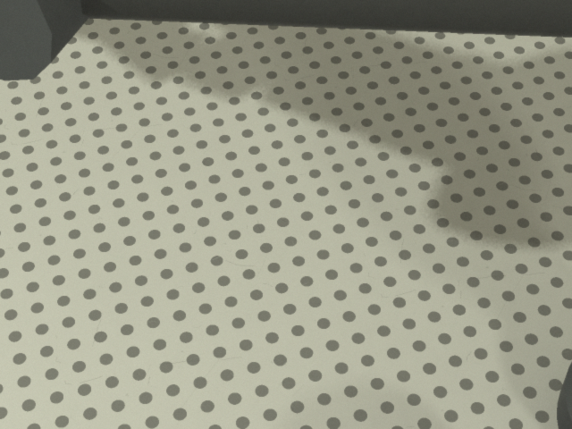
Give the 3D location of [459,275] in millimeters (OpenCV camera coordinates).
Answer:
(110, 39, 718)

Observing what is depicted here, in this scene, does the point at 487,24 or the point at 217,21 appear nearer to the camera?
the point at 487,24

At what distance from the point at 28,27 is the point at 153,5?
0.049 m

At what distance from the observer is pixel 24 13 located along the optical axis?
1.414 ft

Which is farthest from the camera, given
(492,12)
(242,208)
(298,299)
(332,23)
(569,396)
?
(242,208)

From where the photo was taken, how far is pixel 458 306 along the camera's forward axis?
70.4 centimetres

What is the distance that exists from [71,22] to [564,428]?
36.2 centimetres

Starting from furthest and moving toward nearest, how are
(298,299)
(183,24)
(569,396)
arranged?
(183,24), (298,299), (569,396)

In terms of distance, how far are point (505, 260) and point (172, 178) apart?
229 millimetres

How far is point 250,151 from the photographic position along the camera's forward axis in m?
0.785

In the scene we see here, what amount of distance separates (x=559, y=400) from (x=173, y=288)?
244 millimetres

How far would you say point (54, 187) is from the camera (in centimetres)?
76.8

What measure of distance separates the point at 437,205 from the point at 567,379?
16.4 centimetres

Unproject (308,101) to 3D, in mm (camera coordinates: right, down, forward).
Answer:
(16, -81, 814)

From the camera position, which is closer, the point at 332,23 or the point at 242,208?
the point at 332,23

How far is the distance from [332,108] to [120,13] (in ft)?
1.230

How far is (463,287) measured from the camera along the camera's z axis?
2.339 feet

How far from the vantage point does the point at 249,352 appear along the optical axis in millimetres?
685

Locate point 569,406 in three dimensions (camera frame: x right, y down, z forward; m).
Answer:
(0.156, 0.105, 0.624)

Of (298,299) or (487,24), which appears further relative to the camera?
(298,299)

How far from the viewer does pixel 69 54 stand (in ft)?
2.780

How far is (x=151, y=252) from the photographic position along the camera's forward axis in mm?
733

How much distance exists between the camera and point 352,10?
41.6cm
